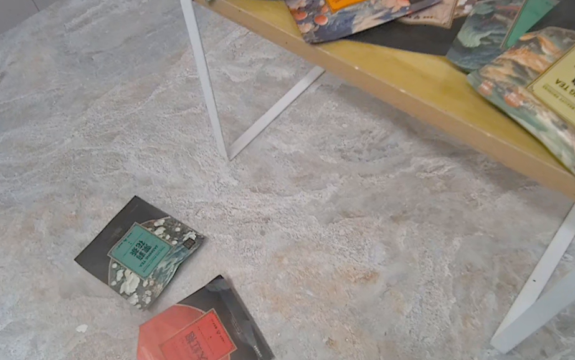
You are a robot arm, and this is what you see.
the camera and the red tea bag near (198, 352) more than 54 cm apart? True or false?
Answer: false
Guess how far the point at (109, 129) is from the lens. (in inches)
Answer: Estimated at 18.5 in.
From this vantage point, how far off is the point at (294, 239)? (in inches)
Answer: About 14.5 in.
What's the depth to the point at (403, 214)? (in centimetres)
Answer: Looks like 37.4 cm.
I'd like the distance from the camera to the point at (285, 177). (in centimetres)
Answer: The camera is 41.0 cm from the point at (285, 177).
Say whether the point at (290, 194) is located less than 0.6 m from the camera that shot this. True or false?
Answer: true
